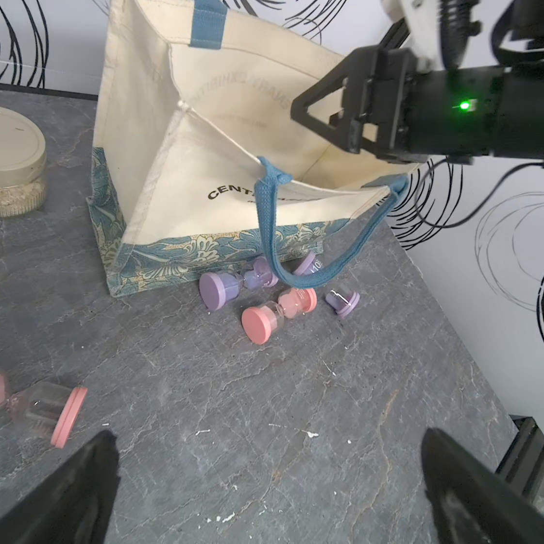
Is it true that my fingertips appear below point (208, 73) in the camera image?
yes
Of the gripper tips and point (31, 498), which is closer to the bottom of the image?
point (31, 498)
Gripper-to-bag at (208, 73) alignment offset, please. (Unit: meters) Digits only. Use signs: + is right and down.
-0.061, -0.093
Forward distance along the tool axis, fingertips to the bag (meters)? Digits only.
0.317
